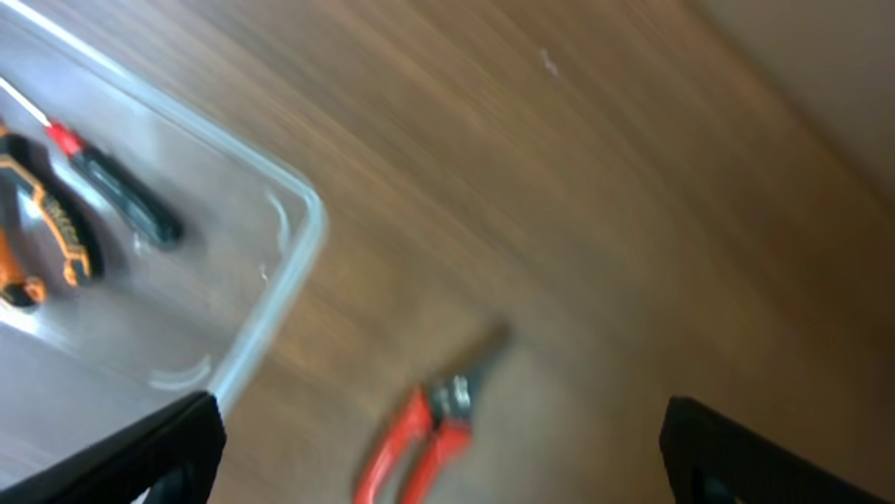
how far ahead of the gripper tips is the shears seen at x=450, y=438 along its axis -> ~173 mm
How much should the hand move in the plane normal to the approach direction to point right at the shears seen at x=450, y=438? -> 4 mm to the right; 193 mm down
